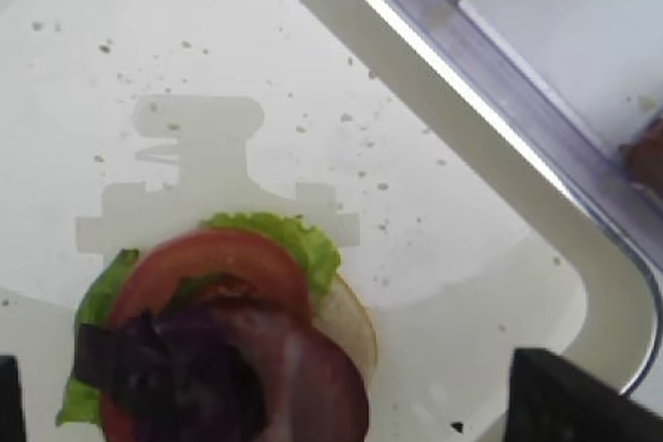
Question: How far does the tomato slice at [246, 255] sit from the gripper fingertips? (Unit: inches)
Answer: Roughly 3 in.

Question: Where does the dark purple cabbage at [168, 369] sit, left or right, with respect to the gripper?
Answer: I'm going with left.

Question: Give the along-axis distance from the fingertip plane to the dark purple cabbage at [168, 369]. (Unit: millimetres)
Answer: It's 53 mm.

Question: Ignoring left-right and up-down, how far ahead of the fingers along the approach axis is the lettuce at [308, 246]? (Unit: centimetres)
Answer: I'd say 9 cm.

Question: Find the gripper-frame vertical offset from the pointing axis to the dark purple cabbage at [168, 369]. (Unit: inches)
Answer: Move the gripper 1 in down.

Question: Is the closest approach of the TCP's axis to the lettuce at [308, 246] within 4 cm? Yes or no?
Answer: Yes

